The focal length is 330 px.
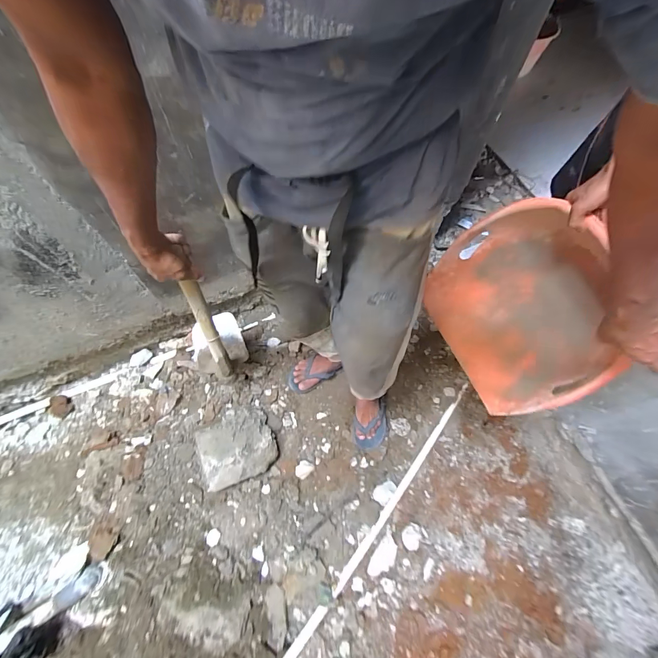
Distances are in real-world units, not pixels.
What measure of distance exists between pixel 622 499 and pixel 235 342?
117.8 centimetres

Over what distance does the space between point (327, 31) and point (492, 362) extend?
0.817 meters

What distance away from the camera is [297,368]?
47.80 inches

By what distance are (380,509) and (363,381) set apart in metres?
0.661

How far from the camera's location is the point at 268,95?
286 millimetres

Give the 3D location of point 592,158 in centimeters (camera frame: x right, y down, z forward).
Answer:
(56.6, -36.8, 71.9)

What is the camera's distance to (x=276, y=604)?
1025mm

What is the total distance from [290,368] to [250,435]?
0.878ft

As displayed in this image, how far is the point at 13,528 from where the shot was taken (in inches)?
45.73

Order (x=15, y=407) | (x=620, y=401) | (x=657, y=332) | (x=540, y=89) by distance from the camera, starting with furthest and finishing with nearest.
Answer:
(x=540, y=89) → (x=15, y=407) → (x=620, y=401) → (x=657, y=332)

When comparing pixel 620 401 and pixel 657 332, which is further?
pixel 620 401

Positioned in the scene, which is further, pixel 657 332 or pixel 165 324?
pixel 165 324

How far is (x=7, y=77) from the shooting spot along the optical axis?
461mm

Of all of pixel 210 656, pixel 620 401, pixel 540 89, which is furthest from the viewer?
pixel 540 89

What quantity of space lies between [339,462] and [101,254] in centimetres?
95.7

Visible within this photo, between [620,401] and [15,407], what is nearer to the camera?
[620,401]

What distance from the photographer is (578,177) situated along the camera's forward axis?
29.27 inches

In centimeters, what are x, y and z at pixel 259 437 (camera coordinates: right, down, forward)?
(-22.7, 35.4, 109.4)

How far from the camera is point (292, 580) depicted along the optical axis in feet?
3.357

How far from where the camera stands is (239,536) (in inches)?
43.28

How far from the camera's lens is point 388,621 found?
39.88 inches

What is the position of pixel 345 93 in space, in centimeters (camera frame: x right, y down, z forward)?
(1.3, -19.1, 27.0)

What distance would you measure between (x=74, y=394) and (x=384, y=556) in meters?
1.246
